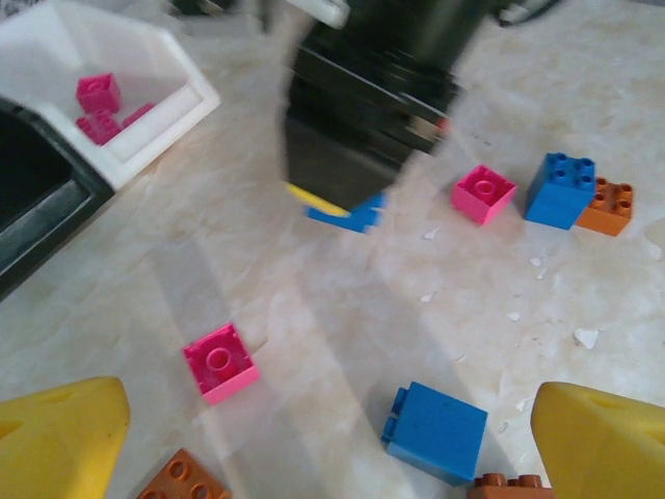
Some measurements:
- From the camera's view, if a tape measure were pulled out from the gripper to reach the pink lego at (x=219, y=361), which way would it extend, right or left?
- Left.
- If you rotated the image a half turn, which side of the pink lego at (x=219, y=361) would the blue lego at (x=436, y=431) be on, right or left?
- Left.
